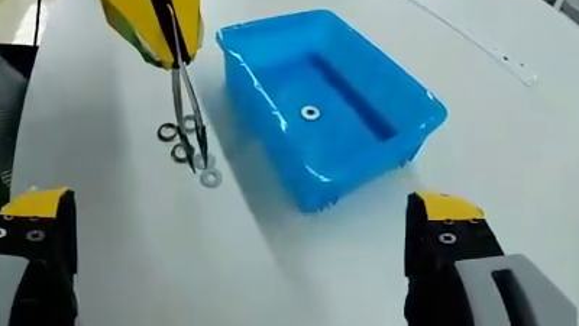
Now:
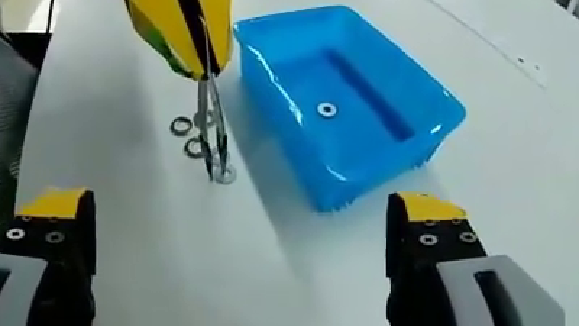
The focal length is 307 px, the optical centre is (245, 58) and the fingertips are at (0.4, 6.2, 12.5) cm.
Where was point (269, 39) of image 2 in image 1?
[253, 45]
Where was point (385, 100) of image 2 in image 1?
[368, 102]
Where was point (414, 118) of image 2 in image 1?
[397, 118]
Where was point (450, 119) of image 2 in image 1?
[433, 119]
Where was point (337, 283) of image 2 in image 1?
[326, 281]
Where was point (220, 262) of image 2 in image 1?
[208, 263]
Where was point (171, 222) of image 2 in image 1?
[158, 225]
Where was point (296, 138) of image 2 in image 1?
[279, 141]
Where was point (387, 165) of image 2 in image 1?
[370, 165]
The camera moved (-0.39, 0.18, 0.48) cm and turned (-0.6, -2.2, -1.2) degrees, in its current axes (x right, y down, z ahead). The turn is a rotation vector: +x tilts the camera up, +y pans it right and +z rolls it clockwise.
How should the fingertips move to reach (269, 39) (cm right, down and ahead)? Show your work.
Match in image 1: (253, 45)
Lens distortion: small
Without the rotation = (253, 45) rotated by (0.6, 2.2, 1.2) degrees = (265, 42)
Disparity in x = 265 − 269 = -4 px, too small to triangulate
Depth ≈ 28.2 cm
Right of the camera = (x − centre x) × depth / focal length = (269 − 245) × 28.2 / 307 = 2.2 cm
Down from the camera = (y − centre y) × depth / focal length = (39 − 58) × 28.2 / 307 = -1.7 cm
From the fingertips = (right, down, depth) − fingertips = (2.2, -1.7, 28.2) − (0.4, 6.2, 12.5) = (1.8, -7.9, 15.7) cm
Between the fingers? no
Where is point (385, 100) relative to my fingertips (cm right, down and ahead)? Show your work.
Match in image 1: (368, 102)
Lens distortion: too large to triangulate
Depth ≈ 24.9 cm
Right of the camera ≈ 12.4 cm
Down from the camera ≈ 3.7 cm
From the fingertips = (right, down, depth) − fingertips = (12.4, 3.7, 24.9) − (0.4, 6.2, 12.5) = (12.0, -2.5, 12.4) cm
Between the fingers? no
